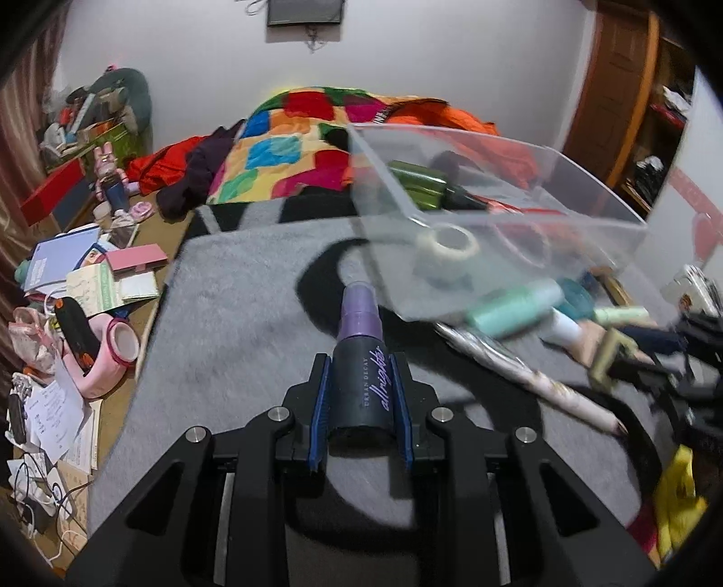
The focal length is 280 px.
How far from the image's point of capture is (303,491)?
91 mm

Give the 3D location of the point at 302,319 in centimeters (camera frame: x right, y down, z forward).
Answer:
(-3.3, 1.6, 15.3)

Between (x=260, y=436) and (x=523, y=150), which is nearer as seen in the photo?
(x=260, y=436)

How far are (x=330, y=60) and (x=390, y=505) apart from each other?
1768mm

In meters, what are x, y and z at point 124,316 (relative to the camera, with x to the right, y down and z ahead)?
(-0.493, 0.052, 0.416)

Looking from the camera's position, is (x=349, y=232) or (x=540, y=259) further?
(x=349, y=232)

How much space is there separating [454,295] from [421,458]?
0.349 feet

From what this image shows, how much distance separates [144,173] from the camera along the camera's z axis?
0.739 m

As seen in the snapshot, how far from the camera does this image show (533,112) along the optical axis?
150.8cm

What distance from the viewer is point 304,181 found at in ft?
1.446

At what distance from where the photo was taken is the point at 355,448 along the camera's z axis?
106 mm

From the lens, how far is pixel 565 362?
0.454ft

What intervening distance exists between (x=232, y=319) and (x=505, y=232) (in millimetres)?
156

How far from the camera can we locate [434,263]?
0.423 ft

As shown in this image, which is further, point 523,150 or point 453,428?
point 523,150

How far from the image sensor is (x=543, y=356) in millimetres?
142

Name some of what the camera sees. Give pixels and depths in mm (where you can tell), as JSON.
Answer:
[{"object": "patchwork blanket", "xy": [289, 149], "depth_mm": 555}, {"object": "pink rabbit toy", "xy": [105, 172]}, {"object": "wooden door", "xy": [623, 86]}]

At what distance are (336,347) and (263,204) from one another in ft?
0.619
